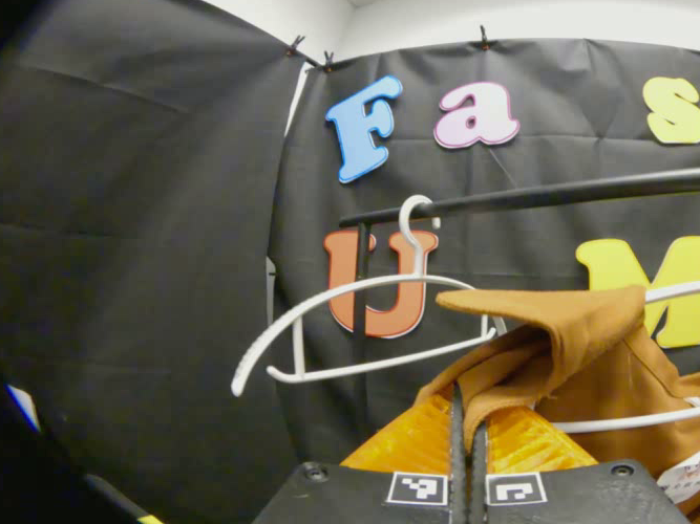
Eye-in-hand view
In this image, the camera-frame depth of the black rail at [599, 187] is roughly 16.7 centimetres.
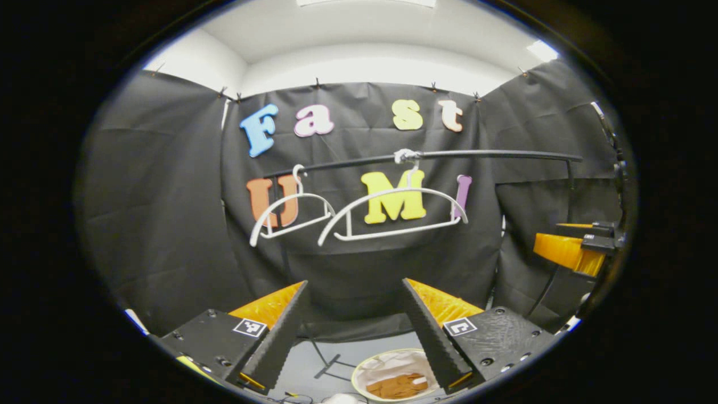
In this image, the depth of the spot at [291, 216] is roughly 88.1 centimetres.
